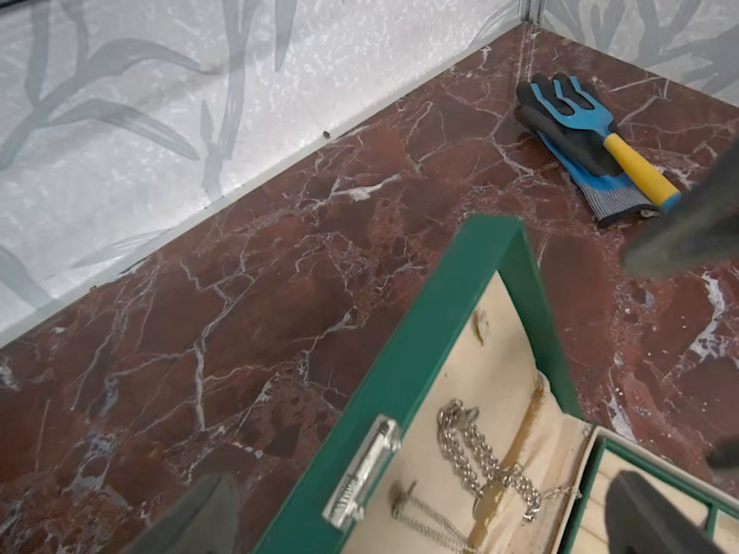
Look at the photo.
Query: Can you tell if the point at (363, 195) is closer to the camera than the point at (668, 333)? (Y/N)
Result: N
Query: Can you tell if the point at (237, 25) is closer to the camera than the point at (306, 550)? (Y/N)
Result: N
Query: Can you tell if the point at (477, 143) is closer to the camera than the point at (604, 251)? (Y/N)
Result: N
